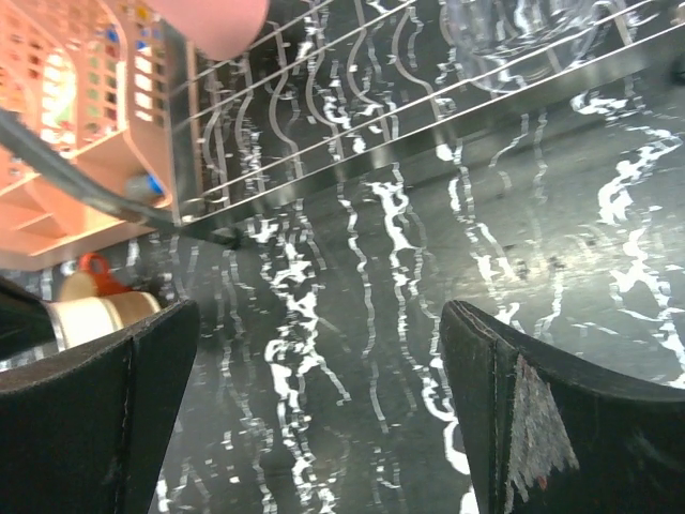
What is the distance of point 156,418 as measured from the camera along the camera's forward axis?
0.112 m

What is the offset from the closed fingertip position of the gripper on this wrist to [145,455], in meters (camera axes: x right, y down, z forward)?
(-0.042, 0.032, -0.044)

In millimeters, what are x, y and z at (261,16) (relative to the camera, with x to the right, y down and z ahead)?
(-72, -216, 369)

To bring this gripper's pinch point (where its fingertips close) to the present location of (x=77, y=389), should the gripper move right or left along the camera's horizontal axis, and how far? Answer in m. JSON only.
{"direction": "left", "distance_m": 0.041}

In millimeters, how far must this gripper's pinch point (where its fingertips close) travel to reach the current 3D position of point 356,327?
200

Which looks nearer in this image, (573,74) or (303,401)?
(573,74)

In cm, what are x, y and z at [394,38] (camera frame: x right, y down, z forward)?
(4.5, -19.5, 36.7)

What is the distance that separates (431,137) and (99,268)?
388 mm

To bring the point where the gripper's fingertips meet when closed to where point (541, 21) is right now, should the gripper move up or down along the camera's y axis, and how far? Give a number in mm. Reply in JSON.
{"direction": "up", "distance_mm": 139}

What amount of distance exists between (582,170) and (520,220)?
51mm

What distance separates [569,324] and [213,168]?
362 mm

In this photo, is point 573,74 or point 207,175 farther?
point 207,175

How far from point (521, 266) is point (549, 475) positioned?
236mm

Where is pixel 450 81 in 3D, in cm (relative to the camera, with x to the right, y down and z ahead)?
(8.6, -14.4, 33.8)

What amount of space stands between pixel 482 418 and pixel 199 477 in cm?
37.6

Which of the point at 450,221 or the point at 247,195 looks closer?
the point at 450,221

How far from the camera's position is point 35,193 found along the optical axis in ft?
1.486

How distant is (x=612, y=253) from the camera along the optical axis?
0.884ft

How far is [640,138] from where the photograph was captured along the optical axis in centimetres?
27.1

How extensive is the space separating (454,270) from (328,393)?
14.5cm

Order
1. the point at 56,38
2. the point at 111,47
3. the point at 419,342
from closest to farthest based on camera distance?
the point at 419,342
the point at 56,38
the point at 111,47

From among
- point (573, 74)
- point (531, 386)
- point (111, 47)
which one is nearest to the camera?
point (531, 386)

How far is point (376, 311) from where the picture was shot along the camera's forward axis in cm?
33.9

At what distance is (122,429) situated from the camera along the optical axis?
94 mm

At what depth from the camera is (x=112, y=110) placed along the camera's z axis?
47.2 cm

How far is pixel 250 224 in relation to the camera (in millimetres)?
412

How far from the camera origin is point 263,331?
1.273 feet
